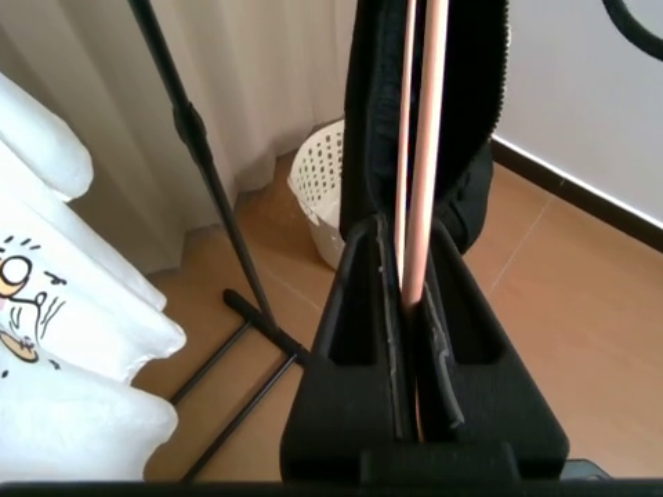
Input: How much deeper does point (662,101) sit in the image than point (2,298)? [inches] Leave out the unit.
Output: 20.3
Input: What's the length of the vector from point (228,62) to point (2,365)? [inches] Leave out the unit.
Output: 34.6
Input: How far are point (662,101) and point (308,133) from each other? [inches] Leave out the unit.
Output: 42.0
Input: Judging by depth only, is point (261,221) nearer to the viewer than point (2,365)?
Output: no
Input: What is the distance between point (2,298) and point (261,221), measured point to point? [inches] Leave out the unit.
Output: 38.9
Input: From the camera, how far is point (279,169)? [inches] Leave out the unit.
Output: 63.8
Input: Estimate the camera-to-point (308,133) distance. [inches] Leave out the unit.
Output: 63.7
